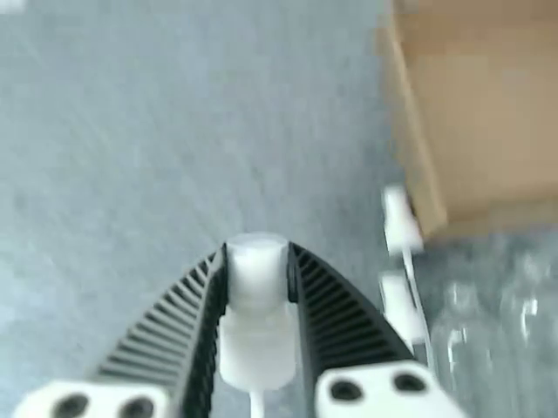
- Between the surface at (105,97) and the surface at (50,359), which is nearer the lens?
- The nearer one is the surface at (50,359).
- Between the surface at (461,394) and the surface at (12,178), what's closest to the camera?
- The surface at (461,394) is in front.
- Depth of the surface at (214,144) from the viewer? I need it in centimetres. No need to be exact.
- It's roughly 30 centimetres from the lens.
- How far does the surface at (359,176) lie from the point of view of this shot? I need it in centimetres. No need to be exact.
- The camera is 27 centimetres from the surface at (359,176).
